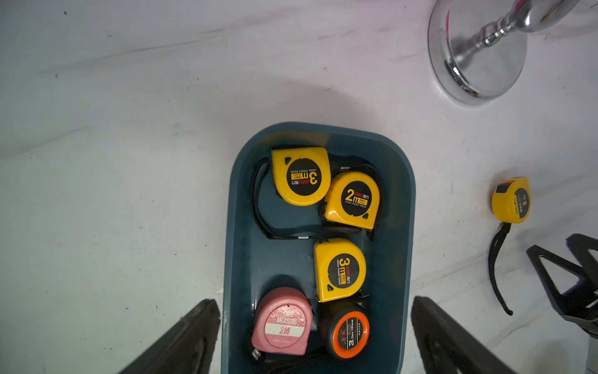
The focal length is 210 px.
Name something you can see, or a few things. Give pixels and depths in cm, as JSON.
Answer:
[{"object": "storage box", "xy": [276, 261], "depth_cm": 22.7}]

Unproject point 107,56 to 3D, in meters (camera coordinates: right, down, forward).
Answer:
(-0.171, -0.105, 0.180)

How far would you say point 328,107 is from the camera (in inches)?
9.25

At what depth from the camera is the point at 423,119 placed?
0.270 metres

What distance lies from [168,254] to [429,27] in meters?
0.386

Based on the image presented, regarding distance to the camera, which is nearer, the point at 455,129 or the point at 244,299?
the point at 244,299

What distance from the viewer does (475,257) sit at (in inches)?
12.13

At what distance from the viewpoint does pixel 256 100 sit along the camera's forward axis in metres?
0.214

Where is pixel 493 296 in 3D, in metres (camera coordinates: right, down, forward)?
(0.288, 0.158, 0.324)

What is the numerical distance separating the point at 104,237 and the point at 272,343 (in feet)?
0.589

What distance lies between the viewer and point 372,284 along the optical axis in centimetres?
23.8

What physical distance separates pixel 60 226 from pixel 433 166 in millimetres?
394

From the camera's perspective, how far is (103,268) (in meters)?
0.188

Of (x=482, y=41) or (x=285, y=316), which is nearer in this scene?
(x=285, y=316)

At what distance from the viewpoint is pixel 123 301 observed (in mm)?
193

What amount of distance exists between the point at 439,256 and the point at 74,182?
1.335 feet

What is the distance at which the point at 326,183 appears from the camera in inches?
8.17

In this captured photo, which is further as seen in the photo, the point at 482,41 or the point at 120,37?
the point at 482,41
